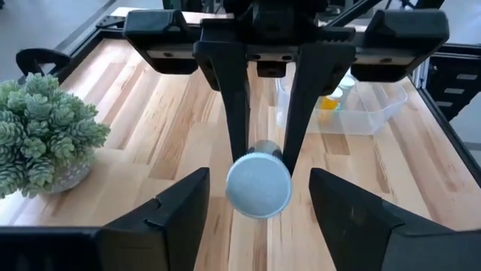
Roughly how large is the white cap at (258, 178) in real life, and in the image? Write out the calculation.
Physical span ≈ 2.8 cm
Endpoints: (258, 152), (258, 217)
Span in pixels = 217 − 152 = 65 px
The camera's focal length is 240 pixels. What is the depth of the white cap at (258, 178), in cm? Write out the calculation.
Depth = focal length × physical span ÷ span in pixels = 240 × 2.8 ÷ 65 = 10.3 cm
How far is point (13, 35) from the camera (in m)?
2.186
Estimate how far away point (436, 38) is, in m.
0.144
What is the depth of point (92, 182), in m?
0.338
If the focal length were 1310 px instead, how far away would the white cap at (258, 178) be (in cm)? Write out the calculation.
Depth = focal length × physical span ÷ span in pixels = 1310 × 2.8 ÷ 65 = 56.4 cm
